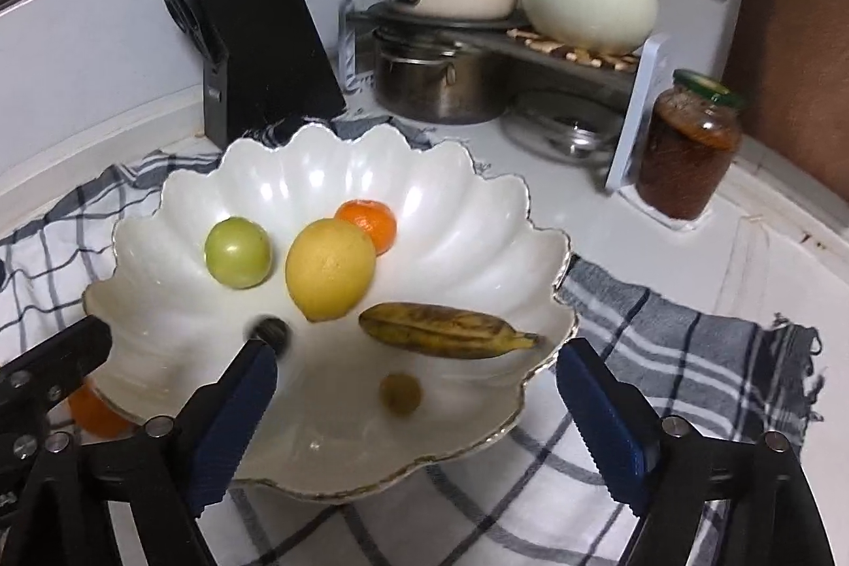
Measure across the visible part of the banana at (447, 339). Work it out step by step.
Actual span ≈ 2.7 cm
Edges: (445, 357), (452, 307)
Apparent span = sqrt((452 - 445)^2 + (357 - 307)^2) = 50 px
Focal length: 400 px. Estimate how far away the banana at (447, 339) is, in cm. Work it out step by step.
Distance from the camera = focal length * actual span / apparent span = 400 * 2.7 / 50 = 21.6 cm
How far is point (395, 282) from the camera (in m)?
0.280
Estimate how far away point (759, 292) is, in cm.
28.7
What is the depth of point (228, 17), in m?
0.331
